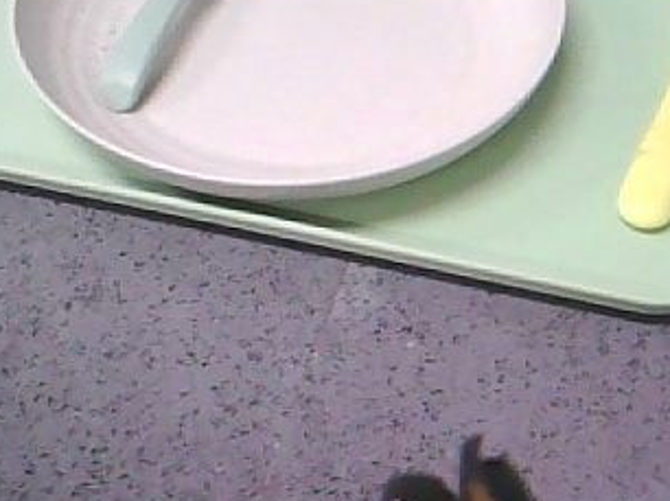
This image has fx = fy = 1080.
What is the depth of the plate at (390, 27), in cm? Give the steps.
Actual span ≈ 22.1 cm
Edge pixels: (14, 19), (563, 19)
Span in pixels = 563 - 14 = 549 px
Depth = focal length · actual span / span in pixels = 1080 · 22.1 / 549 = 43.5 cm
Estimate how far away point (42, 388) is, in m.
0.360
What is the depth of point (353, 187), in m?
0.390
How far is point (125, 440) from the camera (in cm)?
34.9
